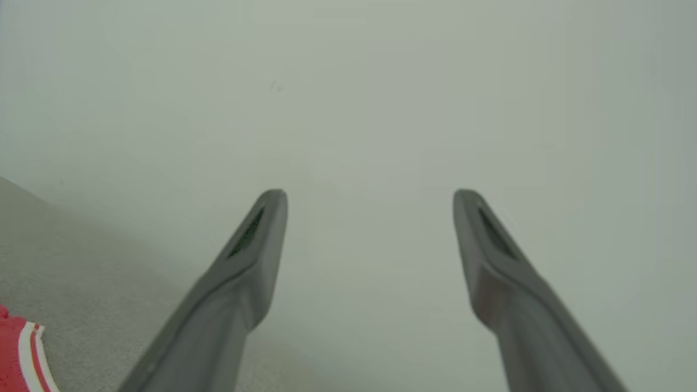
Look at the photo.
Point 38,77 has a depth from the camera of 78 cm.
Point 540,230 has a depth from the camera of 50 cm.
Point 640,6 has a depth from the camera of 44 cm.
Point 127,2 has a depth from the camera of 69 cm.
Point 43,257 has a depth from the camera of 45 cm.
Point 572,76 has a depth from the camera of 47 cm.
